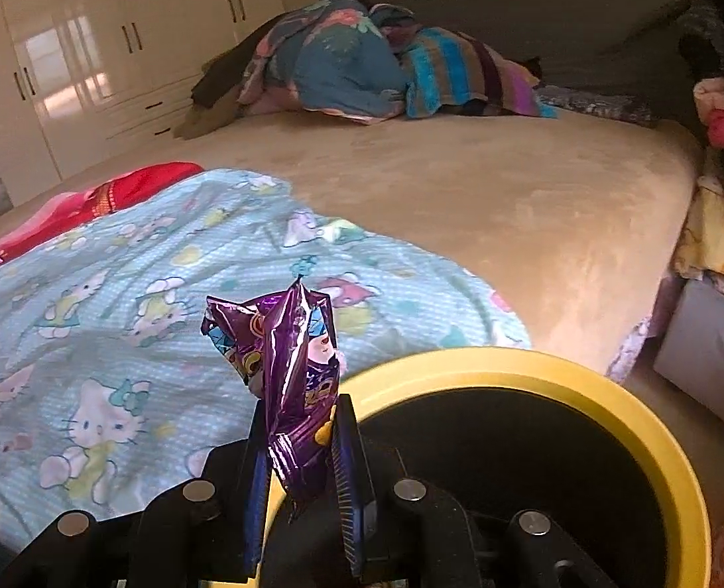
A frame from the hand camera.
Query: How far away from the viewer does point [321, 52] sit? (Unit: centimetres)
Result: approximately 92.6 centimetres
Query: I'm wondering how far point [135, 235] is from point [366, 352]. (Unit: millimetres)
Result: approximately 478 millimetres
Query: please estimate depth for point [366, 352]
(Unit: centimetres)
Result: approximately 30.0 centimetres
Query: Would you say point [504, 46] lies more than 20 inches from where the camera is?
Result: yes
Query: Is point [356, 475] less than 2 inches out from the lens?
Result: no
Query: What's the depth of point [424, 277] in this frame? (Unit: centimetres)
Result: approximately 37.7 centimetres
